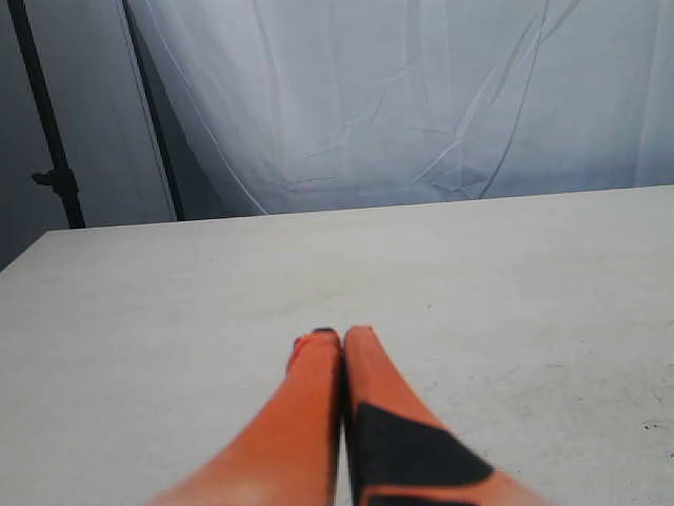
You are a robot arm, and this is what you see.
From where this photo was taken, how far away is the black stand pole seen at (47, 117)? Roughly 29 inches.
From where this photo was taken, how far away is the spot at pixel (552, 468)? Roughly 13 inches.
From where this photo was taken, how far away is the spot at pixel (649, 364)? Roughly 16 inches.
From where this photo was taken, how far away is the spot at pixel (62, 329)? Roughly 21 inches.
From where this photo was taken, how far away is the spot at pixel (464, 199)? Roughly 31 inches.
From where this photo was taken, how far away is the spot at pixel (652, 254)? Roughly 22 inches.
